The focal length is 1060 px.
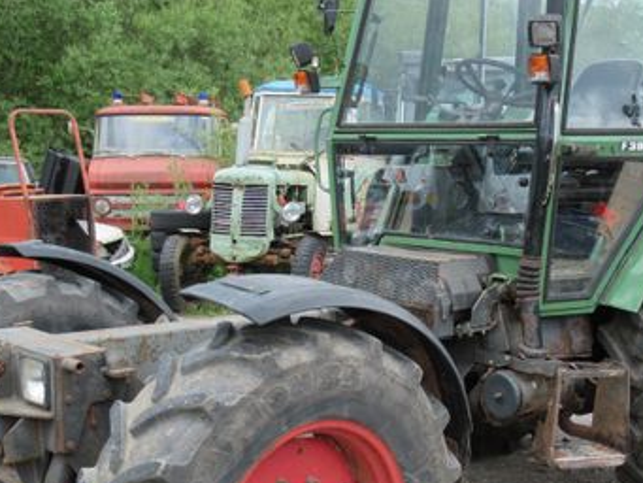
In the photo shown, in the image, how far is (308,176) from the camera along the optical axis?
1082 cm

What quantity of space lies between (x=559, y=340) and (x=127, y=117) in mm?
9899

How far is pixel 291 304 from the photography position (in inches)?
116

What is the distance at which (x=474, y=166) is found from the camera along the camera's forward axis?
13.9ft

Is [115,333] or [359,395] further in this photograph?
[115,333]

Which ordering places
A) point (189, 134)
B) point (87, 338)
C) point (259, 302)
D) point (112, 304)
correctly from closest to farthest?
1. point (259, 302)
2. point (87, 338)
3. point (112, 304)
4. point (189, 134)

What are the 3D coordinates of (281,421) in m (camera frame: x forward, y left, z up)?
(2.85, 0.11, -0.49)

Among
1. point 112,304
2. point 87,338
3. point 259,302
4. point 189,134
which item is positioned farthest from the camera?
point 189,134

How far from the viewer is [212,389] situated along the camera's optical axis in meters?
2.81

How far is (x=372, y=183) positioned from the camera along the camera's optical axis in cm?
460

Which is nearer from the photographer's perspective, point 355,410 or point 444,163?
point 355,410

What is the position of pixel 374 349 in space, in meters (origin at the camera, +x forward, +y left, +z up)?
(3.10, -0.16, -0.32)

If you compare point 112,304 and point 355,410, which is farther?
point 112,304

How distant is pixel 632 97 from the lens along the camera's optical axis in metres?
4.21

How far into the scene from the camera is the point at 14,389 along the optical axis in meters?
3.41

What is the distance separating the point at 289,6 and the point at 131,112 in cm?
1384

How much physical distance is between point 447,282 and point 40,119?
622 inches

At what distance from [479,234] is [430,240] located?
23cm

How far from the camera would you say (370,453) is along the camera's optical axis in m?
3.10

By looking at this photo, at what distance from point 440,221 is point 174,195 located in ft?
26.9

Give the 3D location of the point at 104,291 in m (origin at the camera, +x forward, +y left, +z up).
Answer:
(4.36, 0.89, -0.21)

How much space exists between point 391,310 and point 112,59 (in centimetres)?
1563

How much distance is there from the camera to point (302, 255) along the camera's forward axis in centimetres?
955
